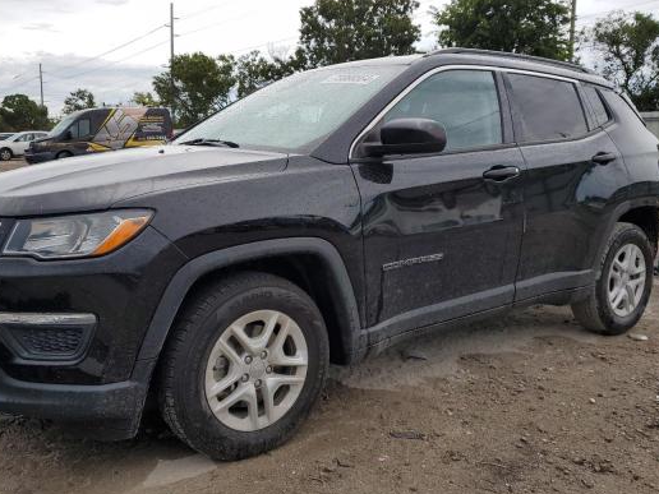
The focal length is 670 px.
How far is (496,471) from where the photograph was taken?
2.70 m

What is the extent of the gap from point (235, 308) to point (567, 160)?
2.31 meters

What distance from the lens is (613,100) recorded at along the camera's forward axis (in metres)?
4.51

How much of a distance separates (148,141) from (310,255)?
63.3 feet

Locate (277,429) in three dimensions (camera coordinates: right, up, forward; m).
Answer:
(-0.21, -0.75, 2.76)

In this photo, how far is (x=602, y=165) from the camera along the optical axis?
4126 mm

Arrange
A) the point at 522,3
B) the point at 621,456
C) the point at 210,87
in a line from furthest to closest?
the point at 210,87, the point at 522,3, the point at 621,456

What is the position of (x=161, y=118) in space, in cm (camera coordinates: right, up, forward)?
(-538, 413, 2130)

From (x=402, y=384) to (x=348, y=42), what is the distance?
1673 inches

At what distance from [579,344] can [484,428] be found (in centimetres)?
150

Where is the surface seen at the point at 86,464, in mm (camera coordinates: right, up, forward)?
(-1004, -896, 2739)

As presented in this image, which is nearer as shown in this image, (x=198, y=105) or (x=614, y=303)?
(x=614, y=303)

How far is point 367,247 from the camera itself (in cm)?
291

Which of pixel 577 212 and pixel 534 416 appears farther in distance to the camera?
pixel 577 212

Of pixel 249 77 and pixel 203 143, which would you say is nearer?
pixel 203 143

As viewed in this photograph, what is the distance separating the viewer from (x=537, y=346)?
13.9 feet

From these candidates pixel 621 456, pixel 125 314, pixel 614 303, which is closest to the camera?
pixel 125 314

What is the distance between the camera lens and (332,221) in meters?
2.80

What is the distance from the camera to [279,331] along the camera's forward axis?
2732mm

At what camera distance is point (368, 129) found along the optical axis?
3058 millimetres

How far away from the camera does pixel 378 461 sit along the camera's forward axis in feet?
9.04

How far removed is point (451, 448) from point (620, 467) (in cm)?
67

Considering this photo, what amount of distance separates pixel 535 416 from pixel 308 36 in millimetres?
44262
